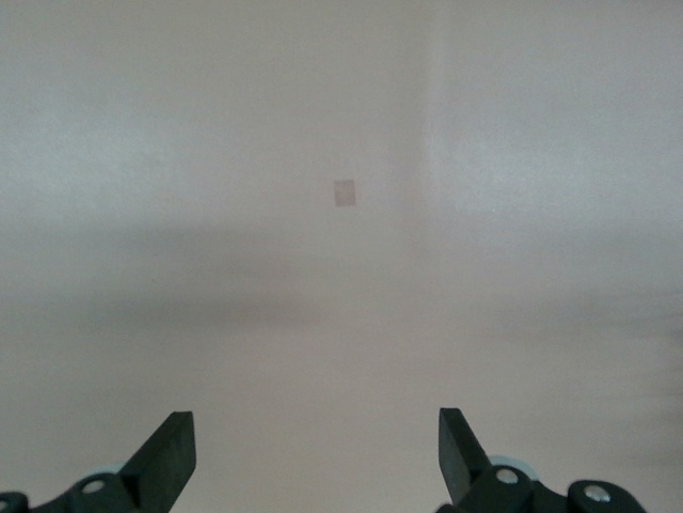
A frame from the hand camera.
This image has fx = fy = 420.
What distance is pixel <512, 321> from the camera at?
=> 508 mm
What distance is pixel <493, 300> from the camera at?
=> 505 mm
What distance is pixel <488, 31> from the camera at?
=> 457 mm
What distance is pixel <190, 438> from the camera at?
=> 147 mm
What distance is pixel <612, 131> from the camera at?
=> 475 mm
